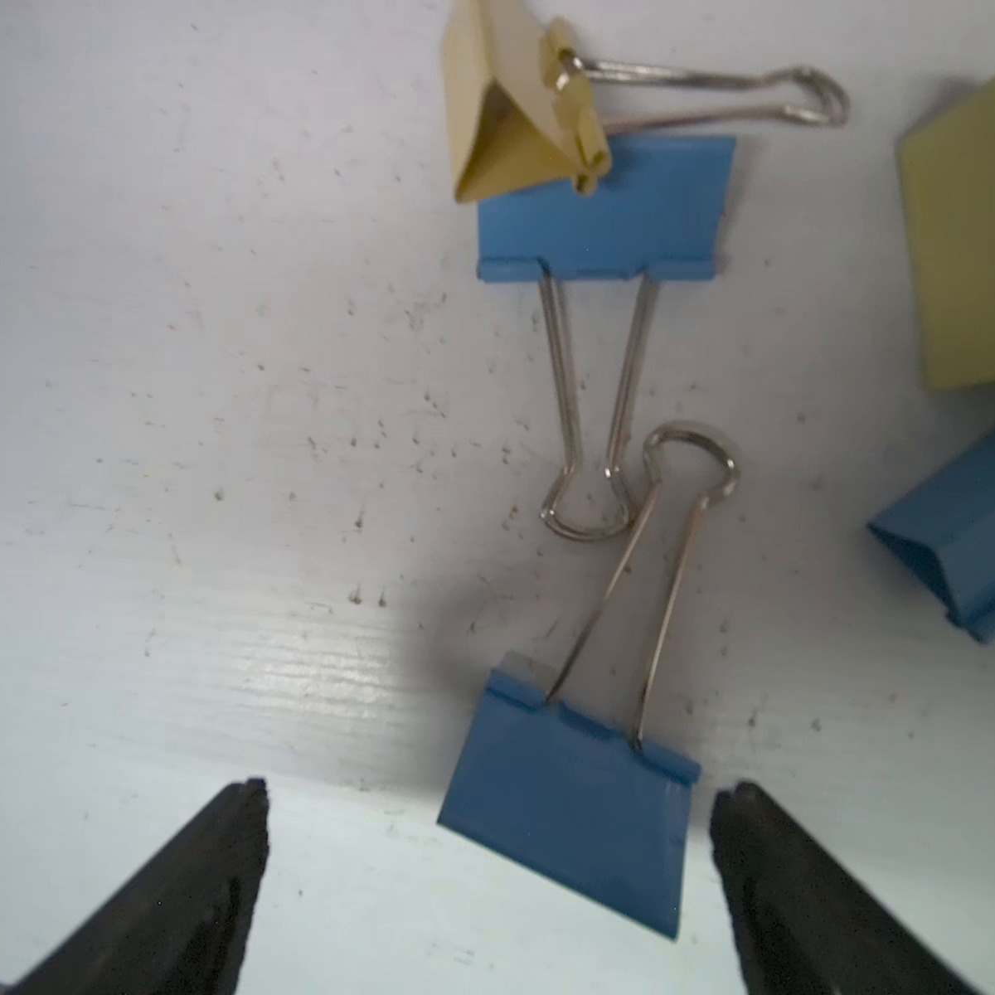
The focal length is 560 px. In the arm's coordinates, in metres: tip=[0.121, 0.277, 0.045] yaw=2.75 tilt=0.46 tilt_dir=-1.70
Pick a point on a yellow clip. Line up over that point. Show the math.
Yellow clip: pixel (519, 109)
Where the gripper would land: (504, 741)
Offset right in the image ≈ 0.005 m
Offset up in the image ≈ 0.109 m
Image right, in the arm's axes = (cos(yaw), sin(yaw)) = (cos(2.75), sin(2.75)) = (-0.924, 0.382)
Image up, in the arm's axes = (-sin(yaw), cos(yaw)) = (-0.382, -0.924)
Move = offset right × image right + offset up × image up = 0.005 × (-0.924, 0.382) + 0.109 × (-0.382, -0.924) = (-0.046, -0.099) m
Goal = tip + move = (0.121, 0.277) + (-0.046, -0.099) = (0.075, 0.178) m
Length of the move = √((-0.046)² + (-0.099)²) = 0.109 m
Already lined up (within 0.02 m)? 0.109 ≥ 0.02, so no
